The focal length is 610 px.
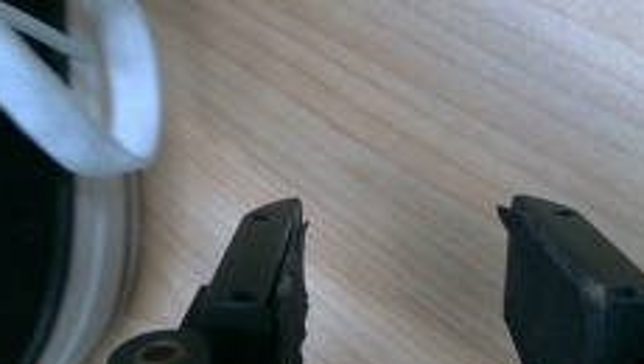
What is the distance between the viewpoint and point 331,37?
139 millimetres

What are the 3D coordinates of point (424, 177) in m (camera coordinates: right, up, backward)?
(0.023, 0.001, -0.136)

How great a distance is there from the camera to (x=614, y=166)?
0.430 feet

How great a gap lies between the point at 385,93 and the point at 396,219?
0.03 meters

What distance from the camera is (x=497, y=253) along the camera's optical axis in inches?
5.26

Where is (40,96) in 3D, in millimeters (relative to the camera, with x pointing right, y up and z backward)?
(-39, 12, -88)

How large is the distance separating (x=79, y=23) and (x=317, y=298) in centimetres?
7.4

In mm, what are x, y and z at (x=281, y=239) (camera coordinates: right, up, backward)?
(-6, -8, -87)

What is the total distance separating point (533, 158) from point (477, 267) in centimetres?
2.7

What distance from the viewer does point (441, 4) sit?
0.446 ft

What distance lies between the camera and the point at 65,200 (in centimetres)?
11.0

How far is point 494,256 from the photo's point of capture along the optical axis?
0.13 metres

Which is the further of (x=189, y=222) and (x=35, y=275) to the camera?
(x=189, y=222)

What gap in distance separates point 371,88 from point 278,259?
0.218 feet

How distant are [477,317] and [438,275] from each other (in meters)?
0.01

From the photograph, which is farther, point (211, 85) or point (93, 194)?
point (211, 85)

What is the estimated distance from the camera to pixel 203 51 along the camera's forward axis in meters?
0.14

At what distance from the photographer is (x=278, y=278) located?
7.7cm

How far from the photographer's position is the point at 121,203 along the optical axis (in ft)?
0.41

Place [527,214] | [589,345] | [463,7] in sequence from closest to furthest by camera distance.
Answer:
[589,345], [527,214], [463,7]

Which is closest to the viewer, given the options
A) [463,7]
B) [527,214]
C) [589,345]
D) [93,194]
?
[589,345]

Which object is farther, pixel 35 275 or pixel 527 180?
pixel 527 180

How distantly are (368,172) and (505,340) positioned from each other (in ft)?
0.16
